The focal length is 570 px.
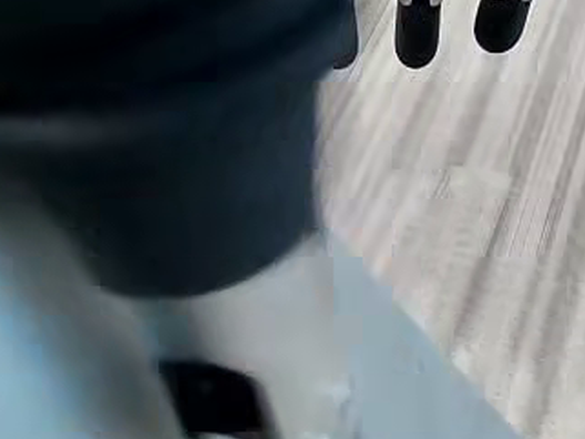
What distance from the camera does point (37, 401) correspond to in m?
0.079

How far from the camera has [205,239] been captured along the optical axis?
2.60 inches

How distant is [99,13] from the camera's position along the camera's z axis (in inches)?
1.87

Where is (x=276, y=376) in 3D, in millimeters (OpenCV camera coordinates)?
(-2, 21, 78)

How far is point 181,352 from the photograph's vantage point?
0.076 metres

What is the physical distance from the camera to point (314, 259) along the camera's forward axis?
89 millimetres

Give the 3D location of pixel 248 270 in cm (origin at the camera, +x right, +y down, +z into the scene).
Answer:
(-0.5, 0.6, 7.3)

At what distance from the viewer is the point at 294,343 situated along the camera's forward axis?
8.1 centimetres

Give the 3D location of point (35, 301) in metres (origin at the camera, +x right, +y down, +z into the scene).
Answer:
(-0.034, 0.011, 0.083)

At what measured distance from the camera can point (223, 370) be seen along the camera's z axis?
76mm

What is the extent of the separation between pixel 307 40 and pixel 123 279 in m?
0.034

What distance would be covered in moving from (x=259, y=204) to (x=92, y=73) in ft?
0.075

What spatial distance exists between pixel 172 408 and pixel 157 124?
0.042m

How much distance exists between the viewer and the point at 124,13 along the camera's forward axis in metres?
0.048

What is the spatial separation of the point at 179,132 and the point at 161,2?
0.012 m

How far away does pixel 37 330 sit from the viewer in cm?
8.0
